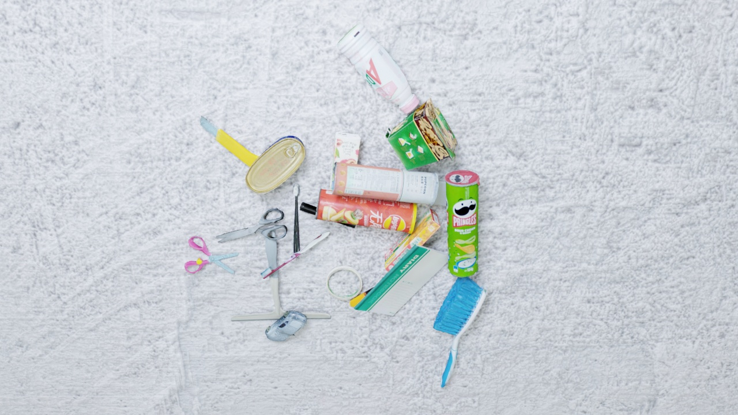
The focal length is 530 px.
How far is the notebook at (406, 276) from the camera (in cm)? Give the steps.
Edges: (371, 312), (434, 250)
Physical size ~ 20.1 cm
Size in pixels = sqrt((434 - 371)**2 + (312 - 250)**2) = 88 px
Distance from the camera = focal length * physical size / size in pixels = 530 * 20.1 / 88 = 121.1 cm
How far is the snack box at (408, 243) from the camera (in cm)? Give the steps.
Edges: (384, 268), (437, 215)
Physical size ~ 16.6 cm
Size in pixels = sqrt((437 - 384)**2 + (268 - 215)**2) = 75 px
Distance from the camera = focal length * physical size / size in pixels = 530 * 16.6 / 75 = 117.3 cm
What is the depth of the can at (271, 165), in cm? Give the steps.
Edges: (250, 189), (301, 141)
Physical size ~ 14.9 cm
Size in pixels = sqrt((301 - 250)**2 + (189 - 141)**2) = 70 px
Distance from the camera = focal length * physical size / size in pixels = 530 * 14.9 / 70 = 112.8 cm
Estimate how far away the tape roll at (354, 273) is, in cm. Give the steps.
Edges: (325, 283), (362, 283)
Physical size ~ 8.7 cm
Size in pixels = 362 - 325 = 37 px
Distance from the camera = focal length * physical size / size in pixels = 530 * 8.7 / 37 = 124.6 cm
